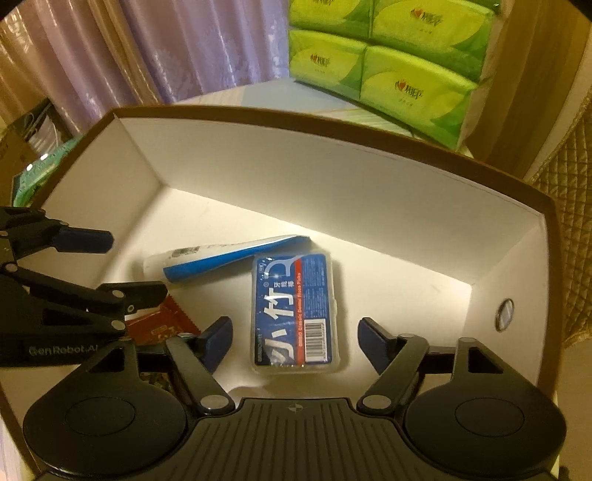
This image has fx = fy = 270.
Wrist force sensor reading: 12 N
Input: what depth is the blue floss-pick case at [296, 315] at
Output: Approximately 6.8 in
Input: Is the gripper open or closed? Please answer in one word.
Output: Open
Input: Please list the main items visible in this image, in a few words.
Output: Bin, tube, small case, red packet, green packs, curtain, gripper
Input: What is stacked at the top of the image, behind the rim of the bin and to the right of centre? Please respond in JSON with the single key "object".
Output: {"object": "green packs of tissues"}
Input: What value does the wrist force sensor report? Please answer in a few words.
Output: 12 N
Input: Tell me the distance from the viewpoint to the white-and-blue tube at [226, 259].
Output: Approximately 7.7 in
